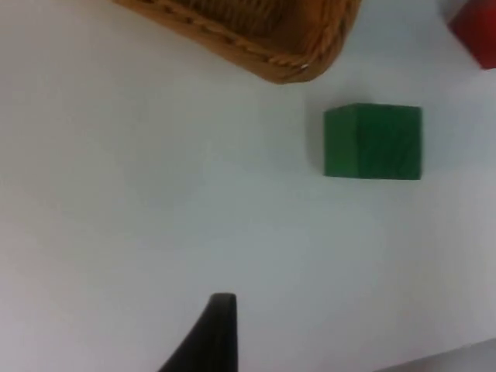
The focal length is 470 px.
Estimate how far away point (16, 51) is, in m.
0.290
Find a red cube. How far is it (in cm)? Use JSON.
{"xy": [477, 26], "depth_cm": 35.0}
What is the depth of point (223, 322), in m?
0.096
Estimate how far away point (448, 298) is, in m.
0.380
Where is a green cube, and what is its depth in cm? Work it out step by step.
Location: (373, 141)
Endpoints: (323, 140), (422, 142)
Span in pixels = √((422 − 323)² + (142 − 140)²) = 99 px
Real span ≈ 6.7 cm
Depth = focal length × real span / span in pixels = 470 × 6.7 / 99 = 31.8 cm
